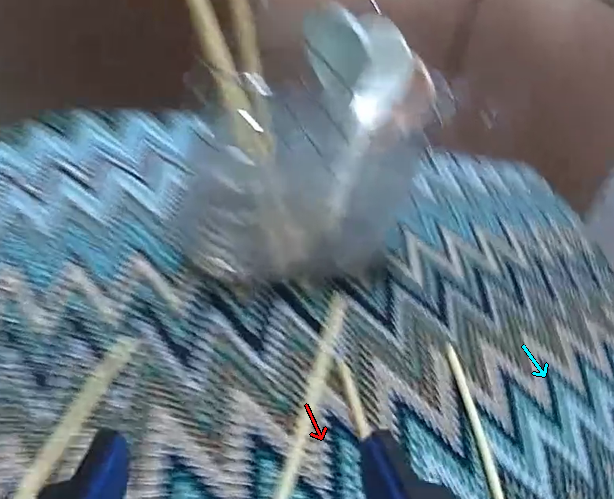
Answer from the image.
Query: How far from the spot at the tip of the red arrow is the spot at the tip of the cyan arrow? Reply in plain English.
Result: Going straight from the spot at the tip of the cyan arrow to the spot at the tip of the red arrow covers 174 millimeters.
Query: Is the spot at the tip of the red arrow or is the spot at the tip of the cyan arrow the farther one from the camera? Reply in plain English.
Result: Comparing the spot at the tip of the cyan arrow and the spot at the tip of the red arrow, the more distant object is the spot at the tip of the cyan arrow.
